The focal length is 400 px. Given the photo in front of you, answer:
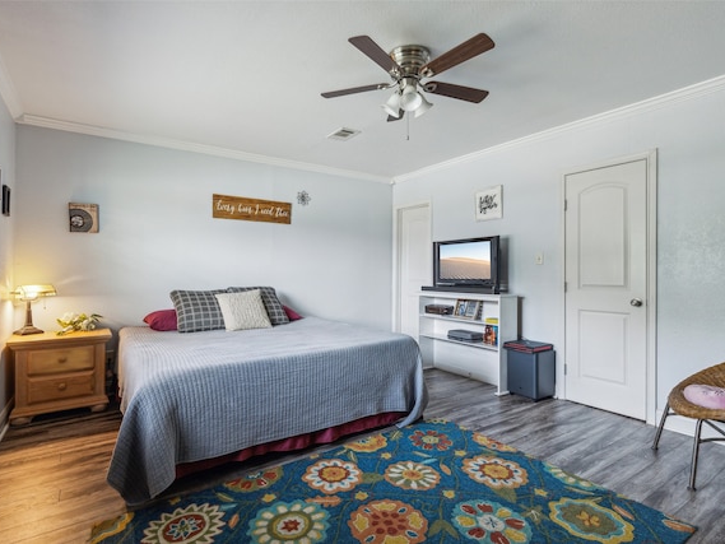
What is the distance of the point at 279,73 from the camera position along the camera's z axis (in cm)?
255

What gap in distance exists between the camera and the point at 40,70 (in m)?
2.47

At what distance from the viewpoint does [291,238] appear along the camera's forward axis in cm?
459

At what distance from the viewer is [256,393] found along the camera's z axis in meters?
2.20

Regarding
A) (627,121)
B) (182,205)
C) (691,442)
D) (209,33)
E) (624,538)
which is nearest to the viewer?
(624,538)

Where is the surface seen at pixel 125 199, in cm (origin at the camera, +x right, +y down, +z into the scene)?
(-222, -68, 362)

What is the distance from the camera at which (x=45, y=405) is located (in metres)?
2.80

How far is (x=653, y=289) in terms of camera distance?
298cm

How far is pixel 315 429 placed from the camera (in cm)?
242

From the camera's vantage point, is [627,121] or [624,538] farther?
[627,121]

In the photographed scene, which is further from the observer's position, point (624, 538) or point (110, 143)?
point (110, 143)

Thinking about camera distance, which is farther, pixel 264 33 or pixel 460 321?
pixel 460 321

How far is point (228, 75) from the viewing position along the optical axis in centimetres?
258

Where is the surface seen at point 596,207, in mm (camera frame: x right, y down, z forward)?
(1921, -534, 3334)

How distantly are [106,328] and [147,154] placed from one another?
1.67 meters

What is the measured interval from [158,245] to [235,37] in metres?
2.30

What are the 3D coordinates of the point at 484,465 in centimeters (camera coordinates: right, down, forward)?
(69, 110, 227)

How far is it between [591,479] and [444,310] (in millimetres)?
2399

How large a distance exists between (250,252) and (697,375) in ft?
12.6

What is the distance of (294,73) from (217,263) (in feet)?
7.33

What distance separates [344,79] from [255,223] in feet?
7.02

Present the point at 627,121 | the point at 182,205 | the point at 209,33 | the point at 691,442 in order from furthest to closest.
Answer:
the point at 182,205
the point at 627,121
the point at 691,442
the point at 209,33

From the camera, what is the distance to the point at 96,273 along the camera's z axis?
3479 millimetres
